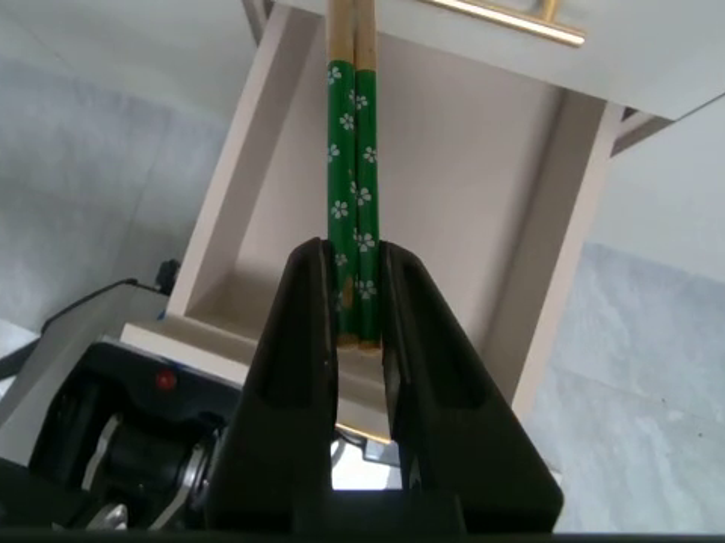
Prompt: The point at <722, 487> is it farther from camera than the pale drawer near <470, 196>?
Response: yes

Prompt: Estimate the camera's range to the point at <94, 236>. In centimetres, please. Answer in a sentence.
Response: From the lens, the point at <94, 236> is about 97.4 centimetres away.

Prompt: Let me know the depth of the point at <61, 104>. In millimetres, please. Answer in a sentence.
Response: The distance from the camera to the point at <61, 104> is 972 millimetres.

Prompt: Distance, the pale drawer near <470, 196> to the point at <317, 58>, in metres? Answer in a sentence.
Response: distance from the pale drawer near <470, 196> to the point at <317, 58> is roughly 0.257 metres

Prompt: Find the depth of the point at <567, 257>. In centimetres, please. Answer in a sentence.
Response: The camera sees the point at <567, 257> at a depth of 46.1 centimetres.

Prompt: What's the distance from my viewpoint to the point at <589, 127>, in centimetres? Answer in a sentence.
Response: Seen from the camera, the point at <589, 127> lies at a depth of 49.7 centimetres.

